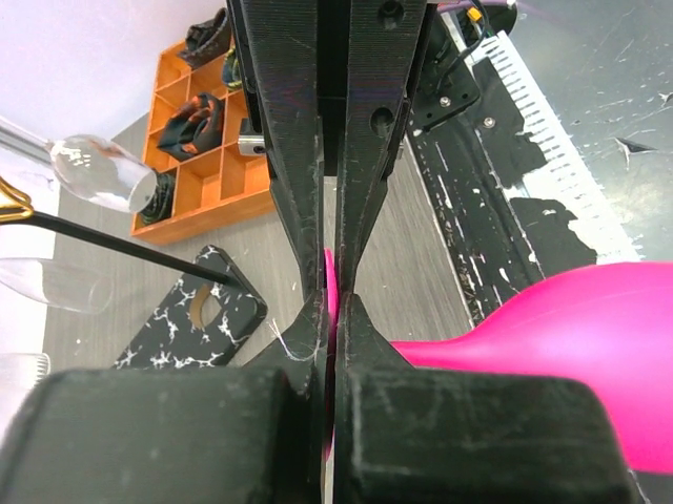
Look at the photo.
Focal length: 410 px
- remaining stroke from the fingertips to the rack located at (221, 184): 31.7 cm
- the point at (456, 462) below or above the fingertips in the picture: below
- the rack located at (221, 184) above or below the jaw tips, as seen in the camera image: above
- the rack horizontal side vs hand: left
